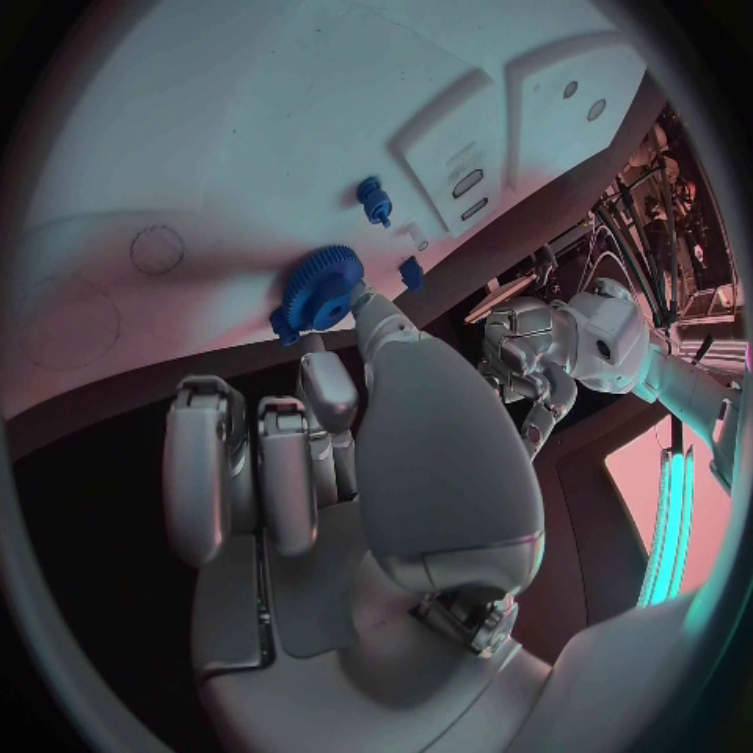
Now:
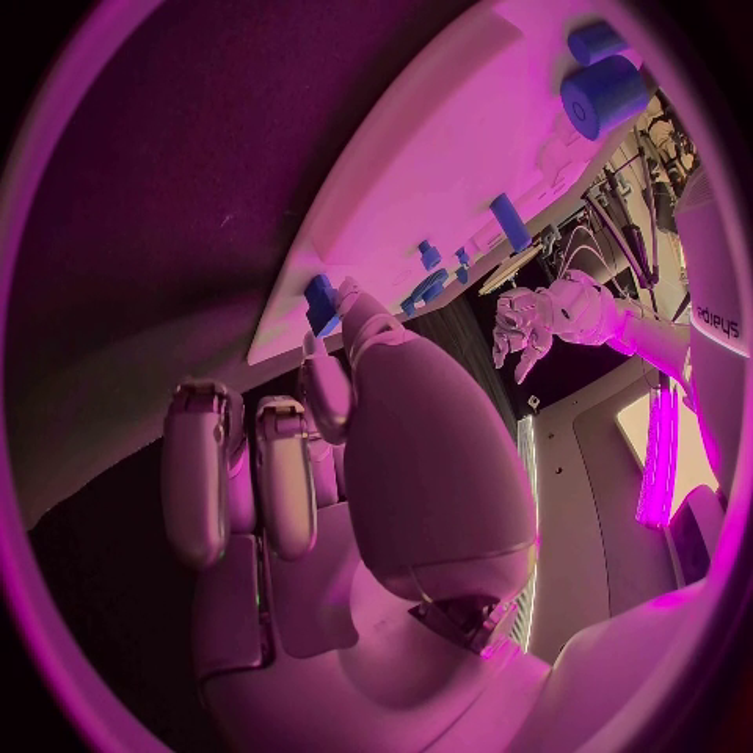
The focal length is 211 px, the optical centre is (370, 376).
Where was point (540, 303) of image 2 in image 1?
[558, 326]
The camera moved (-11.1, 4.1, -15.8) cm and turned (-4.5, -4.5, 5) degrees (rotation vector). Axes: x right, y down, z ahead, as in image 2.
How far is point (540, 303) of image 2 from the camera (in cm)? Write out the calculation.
Match in image 1: (558, 326)
Lens distortion: too large to triangulate
Estimated depth ≈ 28.5 cm
